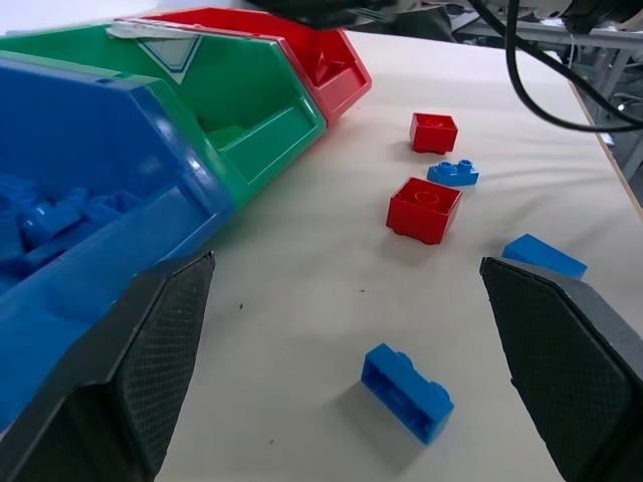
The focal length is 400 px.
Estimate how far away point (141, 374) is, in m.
0.062
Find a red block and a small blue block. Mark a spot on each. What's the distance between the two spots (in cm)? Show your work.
Red block: at (423, 208), depth ≈ 21.1 cm
Small blue block: at (527, 250), depth ≈ 19.6 cm
Difference across the image ≈ 5.4 cm
Depth difference = 21.1 − 19.6 = 1.5 cm
Straight-line distance = √(difference across the image² + depth difference²) = √(5.4² + 1.5²) = 5.6 cm
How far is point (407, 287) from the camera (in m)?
0.193
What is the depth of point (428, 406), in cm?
12.6
